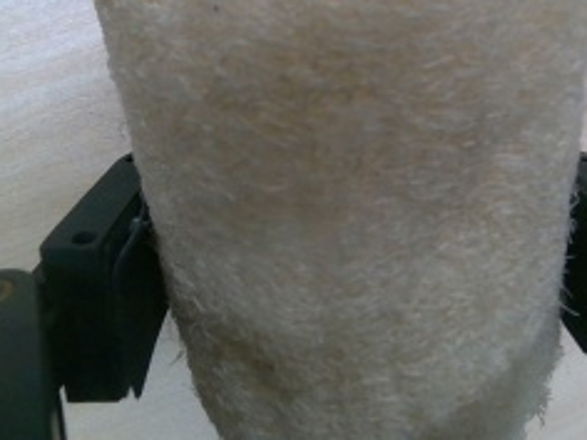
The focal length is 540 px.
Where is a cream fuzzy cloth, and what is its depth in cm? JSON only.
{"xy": [349, 18], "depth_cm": 5.0}
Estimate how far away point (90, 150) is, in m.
0.12
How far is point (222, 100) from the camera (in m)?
0.05
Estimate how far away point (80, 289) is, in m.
0.07
